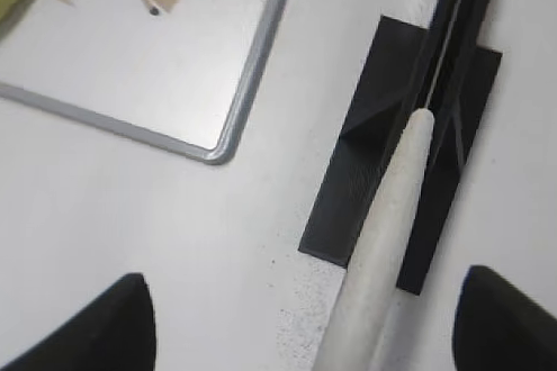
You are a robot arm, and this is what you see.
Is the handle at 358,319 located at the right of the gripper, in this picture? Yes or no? yes
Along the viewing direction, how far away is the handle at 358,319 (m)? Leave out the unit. 0.194
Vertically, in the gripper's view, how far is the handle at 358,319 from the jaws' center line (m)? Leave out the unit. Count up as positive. -0.046
